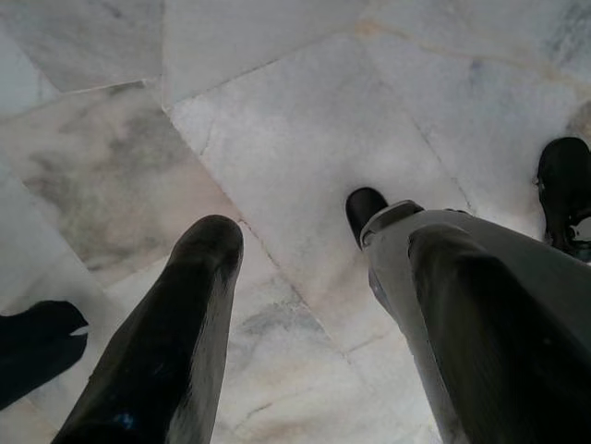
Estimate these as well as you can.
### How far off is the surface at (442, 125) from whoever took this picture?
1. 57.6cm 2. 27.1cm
1

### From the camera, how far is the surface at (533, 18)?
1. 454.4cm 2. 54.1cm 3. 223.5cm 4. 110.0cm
2

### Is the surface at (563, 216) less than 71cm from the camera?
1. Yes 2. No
1

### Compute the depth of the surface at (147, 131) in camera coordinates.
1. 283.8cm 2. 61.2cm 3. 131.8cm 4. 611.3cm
2

